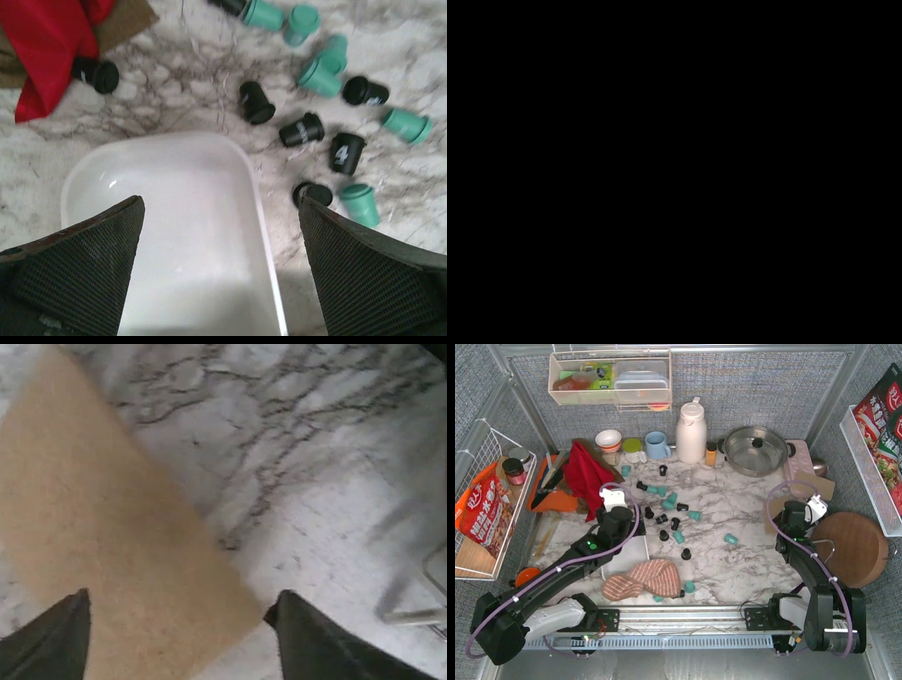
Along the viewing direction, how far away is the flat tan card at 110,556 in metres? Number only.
0.239
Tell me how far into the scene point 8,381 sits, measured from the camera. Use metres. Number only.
0.275
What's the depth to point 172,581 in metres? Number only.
0.230
